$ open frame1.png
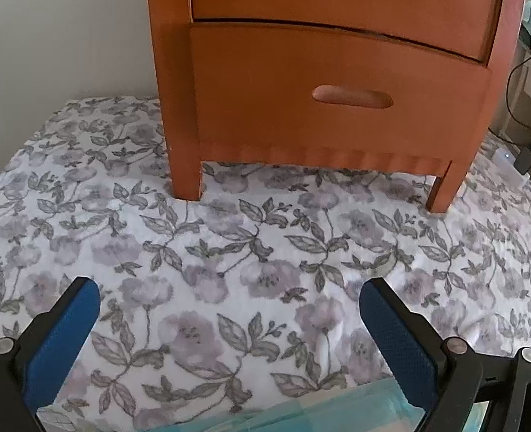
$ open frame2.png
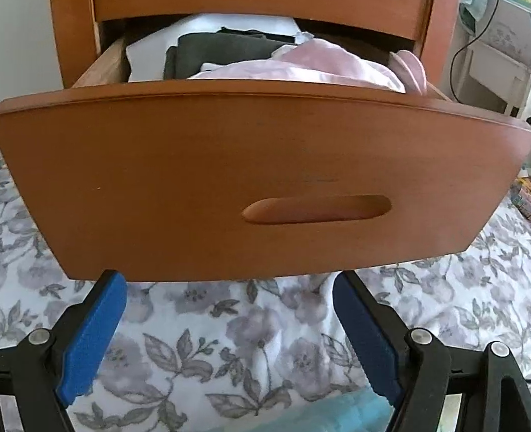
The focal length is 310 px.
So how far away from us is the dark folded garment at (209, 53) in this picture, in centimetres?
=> approx. 22.4 cm
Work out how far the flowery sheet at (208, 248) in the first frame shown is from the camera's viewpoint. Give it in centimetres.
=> approx. 41.0 cm
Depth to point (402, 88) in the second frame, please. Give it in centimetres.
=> approx. 22.5 cm
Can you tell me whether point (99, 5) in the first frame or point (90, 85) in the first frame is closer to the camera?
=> point (99, 5) in the first frame
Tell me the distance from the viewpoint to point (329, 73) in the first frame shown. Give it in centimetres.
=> approx. 31.2 cm
